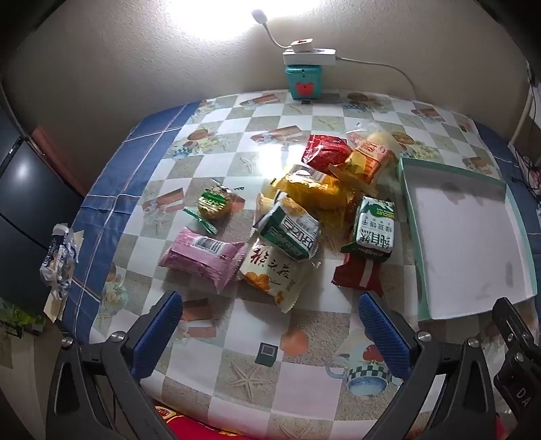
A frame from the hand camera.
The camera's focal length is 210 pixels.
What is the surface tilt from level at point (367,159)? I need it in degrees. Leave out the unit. 4
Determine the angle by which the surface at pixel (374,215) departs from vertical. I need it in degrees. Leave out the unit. 84
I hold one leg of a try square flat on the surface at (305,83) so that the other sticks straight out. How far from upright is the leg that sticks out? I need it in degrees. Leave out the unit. 82
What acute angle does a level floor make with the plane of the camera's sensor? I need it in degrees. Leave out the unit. 33
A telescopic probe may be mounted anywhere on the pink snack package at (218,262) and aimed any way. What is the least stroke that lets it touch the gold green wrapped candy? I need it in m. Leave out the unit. 0.032
